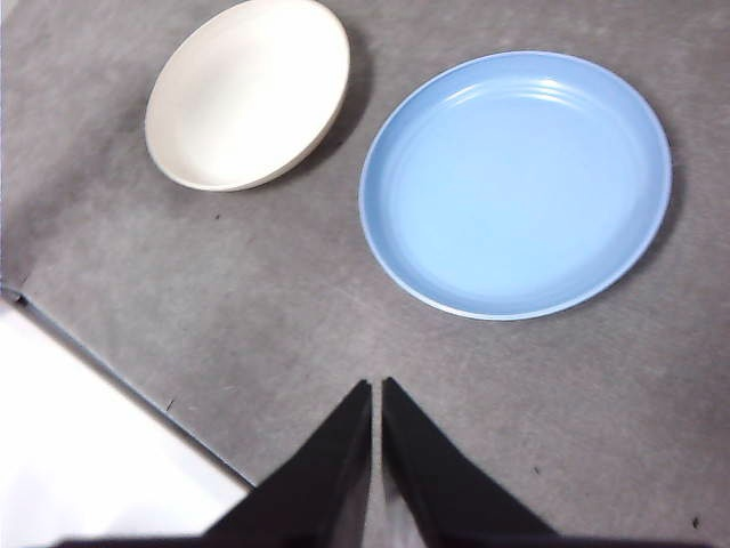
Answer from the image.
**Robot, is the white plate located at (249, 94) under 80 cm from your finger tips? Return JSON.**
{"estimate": true}

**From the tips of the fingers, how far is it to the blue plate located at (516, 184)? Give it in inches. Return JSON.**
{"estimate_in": 10.8}

